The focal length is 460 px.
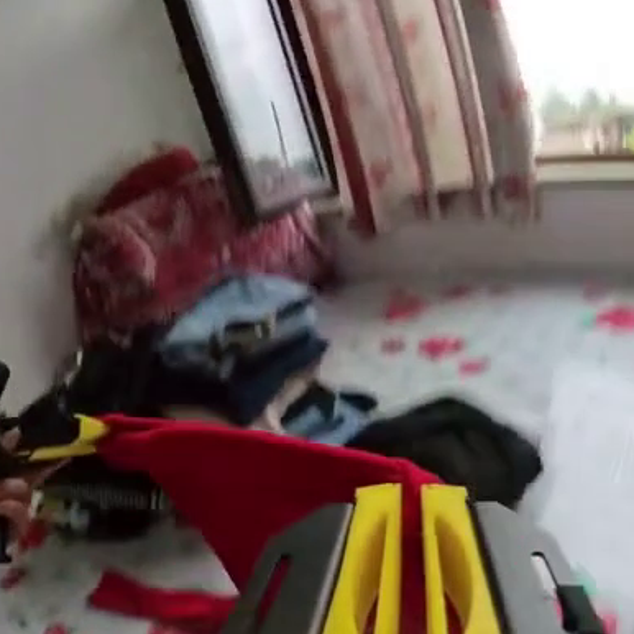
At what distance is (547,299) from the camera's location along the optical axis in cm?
120.6

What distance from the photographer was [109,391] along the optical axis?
0.783 meters

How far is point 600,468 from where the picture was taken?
1.933 ft

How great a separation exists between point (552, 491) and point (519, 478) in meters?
0.074

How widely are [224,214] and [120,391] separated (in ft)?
3.781

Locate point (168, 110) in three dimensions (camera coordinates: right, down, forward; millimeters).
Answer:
(-668, -967, 2074)

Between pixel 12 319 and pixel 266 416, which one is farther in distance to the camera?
pixel 12 319

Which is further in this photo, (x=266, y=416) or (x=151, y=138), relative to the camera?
(x=151, y=138)

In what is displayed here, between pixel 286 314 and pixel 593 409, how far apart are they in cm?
55.5

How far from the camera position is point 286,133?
201.6 cm

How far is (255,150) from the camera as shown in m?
1.904

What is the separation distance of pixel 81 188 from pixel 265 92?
31.92 inches

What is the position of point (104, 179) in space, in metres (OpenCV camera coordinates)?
(-0.860, -0.611, 1.872)

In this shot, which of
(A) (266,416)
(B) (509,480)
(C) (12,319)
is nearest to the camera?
(B) (509,480)

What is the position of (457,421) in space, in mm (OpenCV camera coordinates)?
(198, 140, 626)

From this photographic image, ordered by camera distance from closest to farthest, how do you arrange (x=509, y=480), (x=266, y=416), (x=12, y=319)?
(x=509, y=480), (x=266, y=416), (x=12, y=319)

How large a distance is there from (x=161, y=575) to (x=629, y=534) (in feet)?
2.476

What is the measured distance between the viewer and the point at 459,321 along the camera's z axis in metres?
1.223

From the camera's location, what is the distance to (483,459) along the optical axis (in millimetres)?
567

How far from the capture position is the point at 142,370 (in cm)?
76.6

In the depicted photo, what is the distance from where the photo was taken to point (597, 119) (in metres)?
1.415

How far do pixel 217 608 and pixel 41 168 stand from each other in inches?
70.49

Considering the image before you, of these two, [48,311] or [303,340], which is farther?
[48,311]
